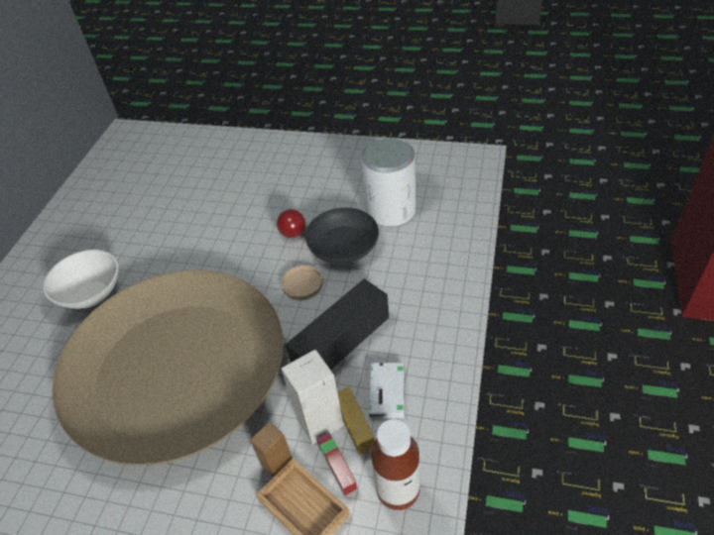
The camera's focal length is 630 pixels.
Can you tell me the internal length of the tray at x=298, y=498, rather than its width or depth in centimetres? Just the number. 7.5
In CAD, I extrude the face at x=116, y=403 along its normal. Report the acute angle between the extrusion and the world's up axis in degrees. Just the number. 0
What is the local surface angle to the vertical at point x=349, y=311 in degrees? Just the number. 90
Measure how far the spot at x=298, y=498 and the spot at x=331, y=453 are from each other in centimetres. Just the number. 5.7
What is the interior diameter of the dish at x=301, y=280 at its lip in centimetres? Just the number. 5.3
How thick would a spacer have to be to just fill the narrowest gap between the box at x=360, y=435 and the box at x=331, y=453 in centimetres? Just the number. 1.8
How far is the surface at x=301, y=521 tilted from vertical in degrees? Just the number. 90
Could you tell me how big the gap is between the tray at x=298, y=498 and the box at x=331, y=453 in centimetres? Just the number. 1.0
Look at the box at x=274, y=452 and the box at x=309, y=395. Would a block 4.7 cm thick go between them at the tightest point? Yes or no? no
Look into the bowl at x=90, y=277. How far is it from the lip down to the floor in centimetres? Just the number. 3.7
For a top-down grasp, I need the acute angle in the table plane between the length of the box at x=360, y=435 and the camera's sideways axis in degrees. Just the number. 67
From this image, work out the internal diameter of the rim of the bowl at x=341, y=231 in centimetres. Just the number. 10.2
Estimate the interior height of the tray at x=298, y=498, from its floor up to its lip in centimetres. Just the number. 1.0
